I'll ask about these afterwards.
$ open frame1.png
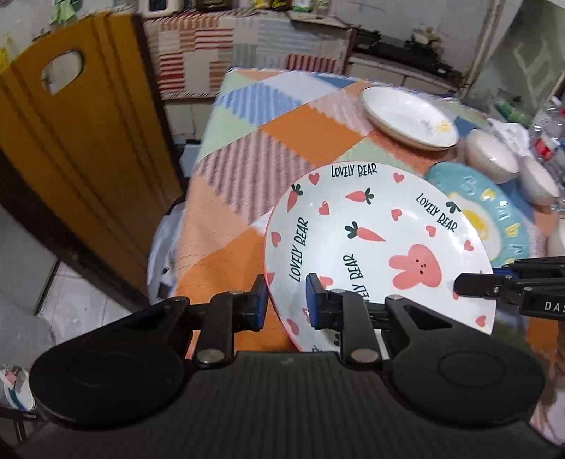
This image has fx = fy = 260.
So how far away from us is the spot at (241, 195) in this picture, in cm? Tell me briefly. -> 29.3 cm.
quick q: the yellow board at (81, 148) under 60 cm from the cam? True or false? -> true
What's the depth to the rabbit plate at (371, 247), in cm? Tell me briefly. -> Somewhere near 20.6 cm.
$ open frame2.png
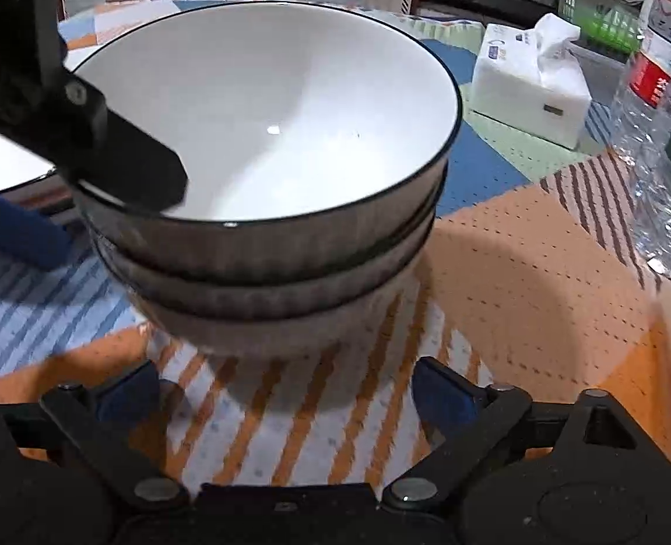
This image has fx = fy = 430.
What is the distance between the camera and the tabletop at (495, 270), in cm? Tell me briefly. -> Maybe 20.6 cm.
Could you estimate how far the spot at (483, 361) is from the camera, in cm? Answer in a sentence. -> I'd say 17.2 cm.
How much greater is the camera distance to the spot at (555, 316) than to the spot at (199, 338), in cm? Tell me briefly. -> Around 7.7 cm deeper.
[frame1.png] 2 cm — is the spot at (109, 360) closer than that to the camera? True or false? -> false
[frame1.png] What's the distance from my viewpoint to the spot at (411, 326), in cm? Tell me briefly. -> About 7.1 cm.
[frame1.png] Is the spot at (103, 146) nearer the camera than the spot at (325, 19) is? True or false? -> true
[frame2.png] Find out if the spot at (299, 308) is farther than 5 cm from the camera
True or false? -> true
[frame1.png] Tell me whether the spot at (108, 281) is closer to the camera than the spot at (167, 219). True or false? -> true
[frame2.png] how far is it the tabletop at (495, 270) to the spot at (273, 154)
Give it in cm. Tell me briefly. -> About 12.0 cm, straight-line.
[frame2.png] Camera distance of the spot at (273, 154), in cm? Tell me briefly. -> About 16.5 cm from the camera.
